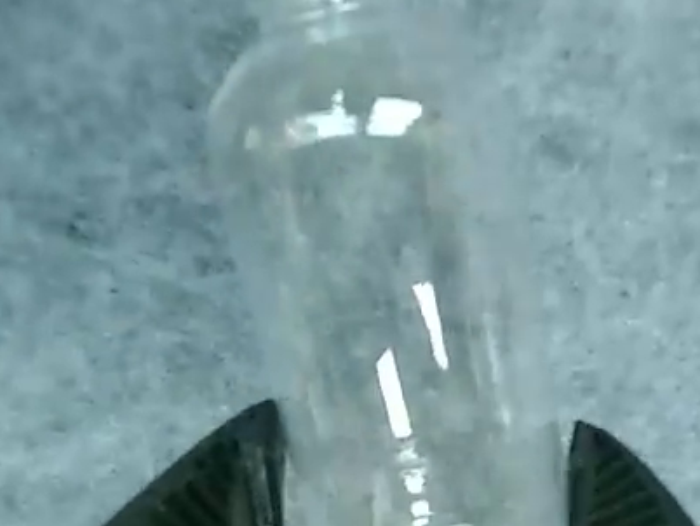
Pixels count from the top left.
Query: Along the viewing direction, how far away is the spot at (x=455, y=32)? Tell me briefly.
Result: The spot at (x=455, y=32) has a depth from the camera of 10.7 cm.
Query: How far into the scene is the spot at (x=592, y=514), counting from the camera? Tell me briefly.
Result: The spot at (x=592, y=514) has a depth from the camera of 9.8 cm.
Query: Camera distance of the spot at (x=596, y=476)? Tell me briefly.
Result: From the lens, the spot at (x=596, y=476) is about 10.5 cm away.
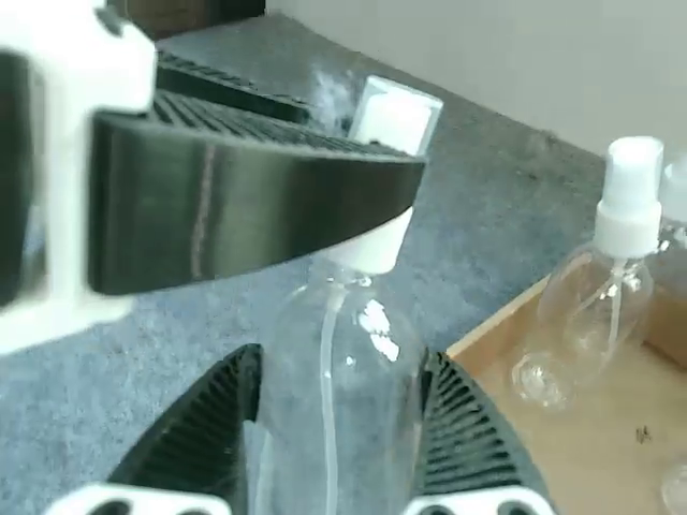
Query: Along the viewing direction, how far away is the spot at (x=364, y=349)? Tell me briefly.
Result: The spot at (x=364, y=349) has a depth from the camera of 11.2 cm.
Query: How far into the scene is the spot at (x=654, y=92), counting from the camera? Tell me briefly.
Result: The spot at (x=654, y=92) has a depth from the camera of 40.8 cm.
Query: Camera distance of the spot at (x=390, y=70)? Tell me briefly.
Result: From the lens, the spot at (x=390, y=70) is about 59.9 cm away.
